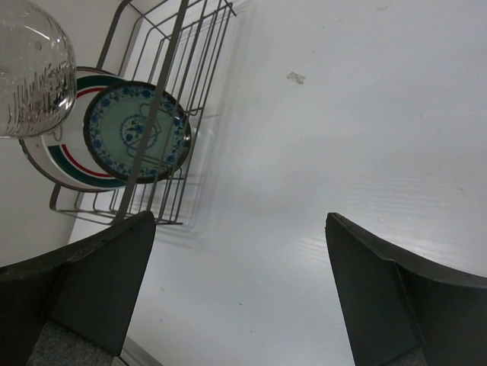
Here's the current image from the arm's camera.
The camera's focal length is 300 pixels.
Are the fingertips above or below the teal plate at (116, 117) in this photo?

Below

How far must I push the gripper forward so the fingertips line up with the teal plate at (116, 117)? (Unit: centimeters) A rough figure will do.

26 cm

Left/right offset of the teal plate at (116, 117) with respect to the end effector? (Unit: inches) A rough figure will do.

Left 7 in

